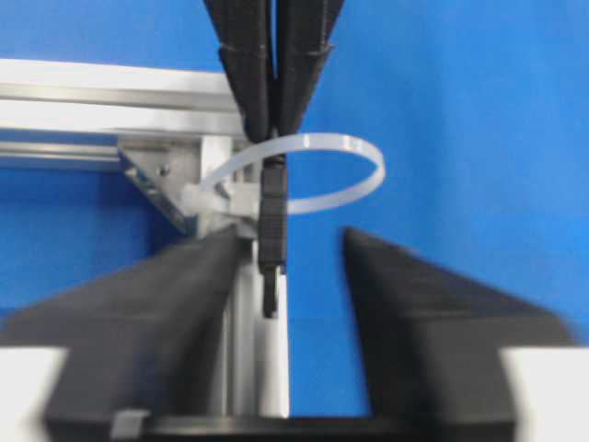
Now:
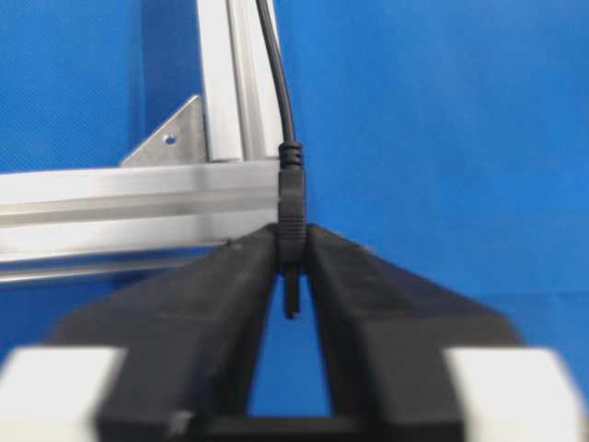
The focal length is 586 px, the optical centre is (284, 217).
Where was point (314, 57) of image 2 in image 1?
out of view
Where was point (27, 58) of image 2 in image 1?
out of view
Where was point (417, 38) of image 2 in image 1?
out of view
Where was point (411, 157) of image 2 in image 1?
out of view
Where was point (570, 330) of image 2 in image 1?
out of view
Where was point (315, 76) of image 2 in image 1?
out of view
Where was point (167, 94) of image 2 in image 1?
out of view
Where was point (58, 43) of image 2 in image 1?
out of view
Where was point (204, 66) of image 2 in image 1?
out of view
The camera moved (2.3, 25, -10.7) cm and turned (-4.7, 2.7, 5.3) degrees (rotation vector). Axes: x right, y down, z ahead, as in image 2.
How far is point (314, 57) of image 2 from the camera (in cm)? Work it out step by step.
Match in image 1: out of view, so can't triangulate
Estimated depth ≈ 25.5 cm
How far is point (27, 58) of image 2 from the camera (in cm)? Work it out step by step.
Match in image 1: out of view, so can't triangulate
Estimated depth ≈ 23.4 cm
